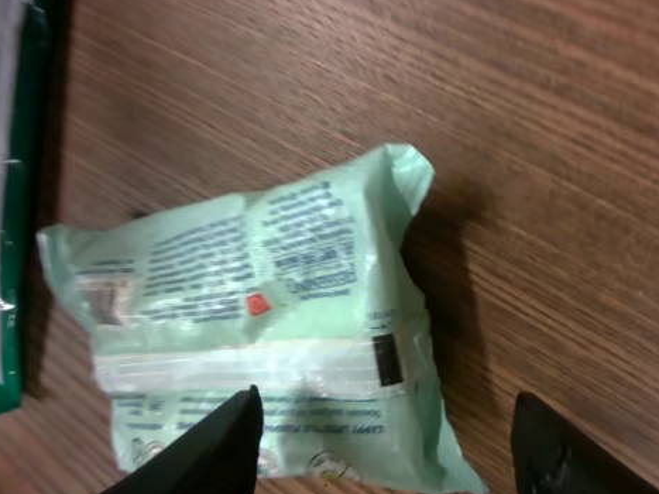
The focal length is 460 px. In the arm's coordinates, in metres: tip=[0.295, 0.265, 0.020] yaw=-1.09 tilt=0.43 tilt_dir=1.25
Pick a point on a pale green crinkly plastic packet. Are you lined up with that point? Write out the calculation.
Pale green crinkly plastic packet: at (247, 290)
Spot straight below the gripper: (386, 411)
Offset right in the picture ≈ -0.036 m
Offset up in the picture ≈ 0.022 m
Picture right, in the arm's axes = (cos(yaw), sin(yaw)) = (cos(-1.09), sin(-1.09)) = (0.462, -0.887)
Picture up, in the arm's axes = (-sin(yaw), cos(yaw)) = (0.887, 0.462)
Move = offset right × picture right + offset up × picture up = -0.036 × (0.462, -0.887) + 0.022 × (0.887, 0.462) = (0.003, 0.042) m
New position = tip + move = (0.295, 0.265) + (0.003, 0.042) = (0.298, 0.307) m
Length of the move = √(0.003² + 0.042²) = 0.042 m
Lined up (within 0.02 m)? 0.042 ≥ 0.02, so no
